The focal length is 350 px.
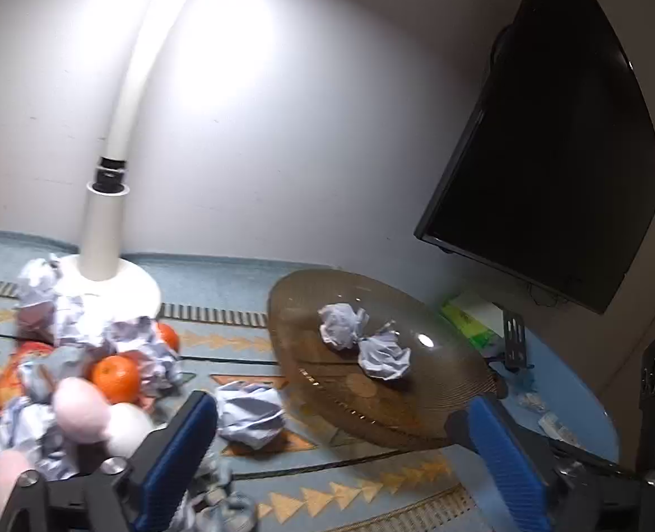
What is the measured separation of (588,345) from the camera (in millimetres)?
1213

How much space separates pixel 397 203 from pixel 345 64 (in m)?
0.229

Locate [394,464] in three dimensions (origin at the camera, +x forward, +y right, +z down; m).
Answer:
(0.285, 0.064, 0.188)

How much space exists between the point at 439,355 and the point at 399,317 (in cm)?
7.8

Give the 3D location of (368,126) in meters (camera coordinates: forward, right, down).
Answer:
(0.446, 0.054, -0.193)

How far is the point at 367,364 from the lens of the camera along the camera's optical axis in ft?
1.283

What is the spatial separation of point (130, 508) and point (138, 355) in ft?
0.611

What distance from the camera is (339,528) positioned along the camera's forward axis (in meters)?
0.206

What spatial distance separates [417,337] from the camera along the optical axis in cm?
44.7

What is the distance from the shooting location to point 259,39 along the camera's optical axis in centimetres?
33.7

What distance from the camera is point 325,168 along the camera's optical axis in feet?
1.491

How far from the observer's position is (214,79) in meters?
0.343

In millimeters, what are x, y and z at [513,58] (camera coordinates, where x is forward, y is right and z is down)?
(347, 239, -283)

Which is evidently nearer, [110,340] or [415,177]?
[110,340]

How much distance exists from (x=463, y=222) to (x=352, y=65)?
256 millimetres

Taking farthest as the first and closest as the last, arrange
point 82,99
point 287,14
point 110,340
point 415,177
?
point 415,177 > point 287,14 > point 82,99 > point 110,340

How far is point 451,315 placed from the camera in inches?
24.59

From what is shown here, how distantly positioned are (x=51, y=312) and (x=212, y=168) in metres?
0.250

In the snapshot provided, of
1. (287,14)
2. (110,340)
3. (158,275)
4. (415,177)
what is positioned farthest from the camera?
(415,177)

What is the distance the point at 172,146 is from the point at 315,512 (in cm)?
40.2

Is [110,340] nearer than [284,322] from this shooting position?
Yes

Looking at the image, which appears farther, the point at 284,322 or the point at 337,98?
the point at 337,98

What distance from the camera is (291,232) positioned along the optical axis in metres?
0.484
